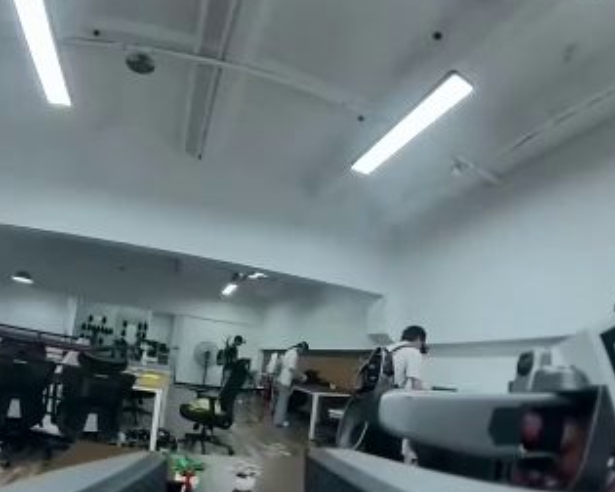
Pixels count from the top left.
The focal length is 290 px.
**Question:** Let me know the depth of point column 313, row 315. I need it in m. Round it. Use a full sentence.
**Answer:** Point column 313, row 315 lies at roughly 5.6 meters from the camera.

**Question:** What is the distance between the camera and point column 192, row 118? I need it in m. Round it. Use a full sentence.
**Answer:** Measured from the camera, point column 192, row 118 is 3.0 meters away.

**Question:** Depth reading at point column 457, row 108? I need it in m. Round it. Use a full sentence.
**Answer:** The z-distance from the camera to point column 457, row 108 is 2.6 meters.

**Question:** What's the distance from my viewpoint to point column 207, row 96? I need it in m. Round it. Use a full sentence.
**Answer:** Point column 207, row 96 has a depth from the camera of 2.7 meters.

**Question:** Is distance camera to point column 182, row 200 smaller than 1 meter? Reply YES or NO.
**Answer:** NO

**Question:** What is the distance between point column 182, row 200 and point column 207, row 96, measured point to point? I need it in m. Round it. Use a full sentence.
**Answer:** In the real scene, point column 182, row 200 and point column 207, row 96 are separated by 1.2 meters, point to point.

